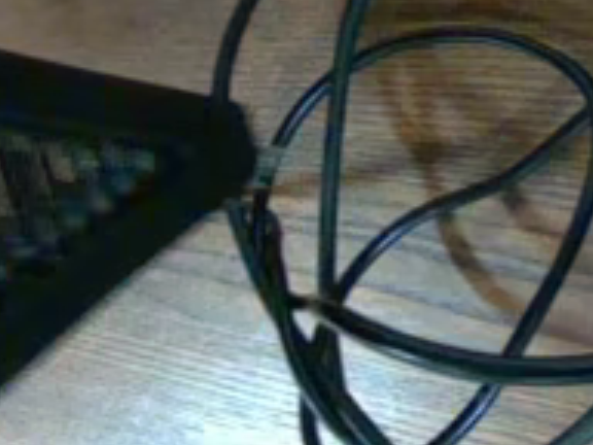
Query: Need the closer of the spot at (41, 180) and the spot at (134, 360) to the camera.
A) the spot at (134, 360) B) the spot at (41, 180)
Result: B)
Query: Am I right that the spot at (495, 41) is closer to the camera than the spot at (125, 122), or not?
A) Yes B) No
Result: B)
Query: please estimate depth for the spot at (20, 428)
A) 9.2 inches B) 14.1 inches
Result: B)
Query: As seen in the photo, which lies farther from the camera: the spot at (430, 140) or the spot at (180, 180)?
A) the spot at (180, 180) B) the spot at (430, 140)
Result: B)
